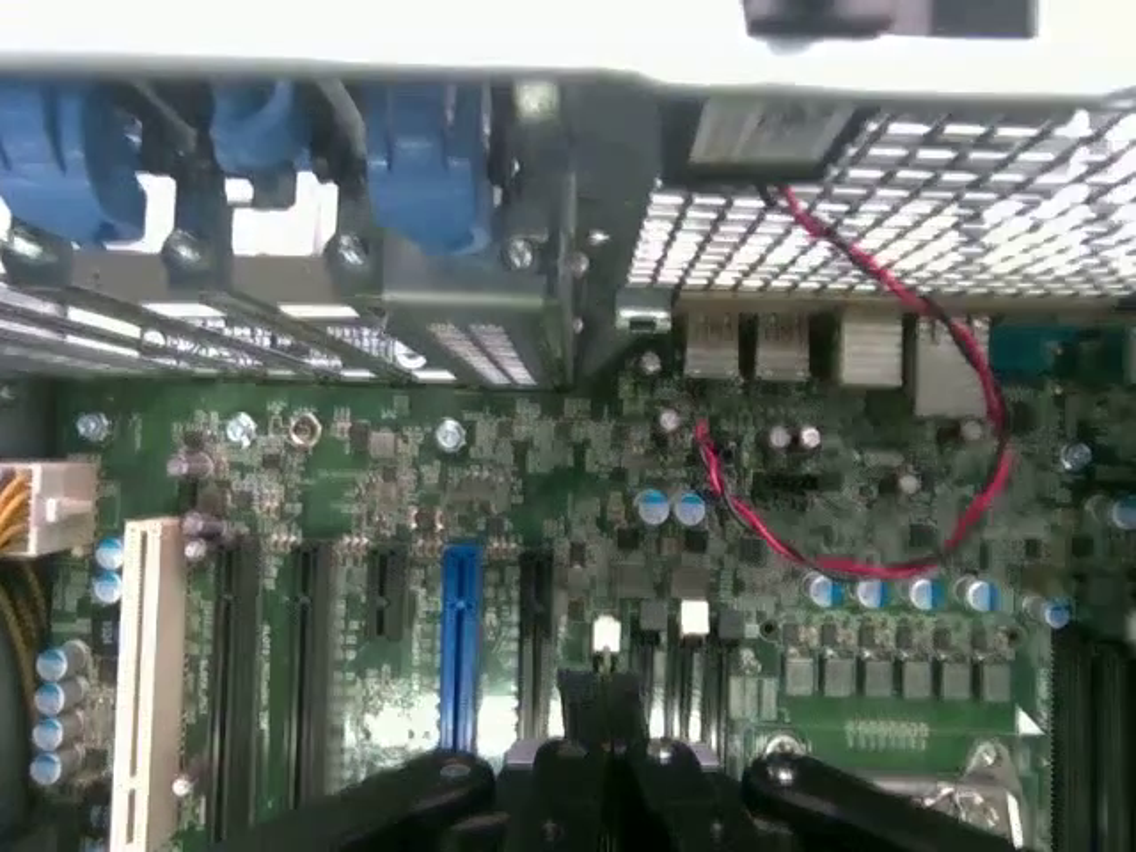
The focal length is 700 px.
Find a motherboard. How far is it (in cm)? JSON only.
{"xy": [403, 554], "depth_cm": 18.5}
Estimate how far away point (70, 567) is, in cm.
19.2
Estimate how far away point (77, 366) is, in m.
0.168
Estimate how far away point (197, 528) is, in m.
0.181
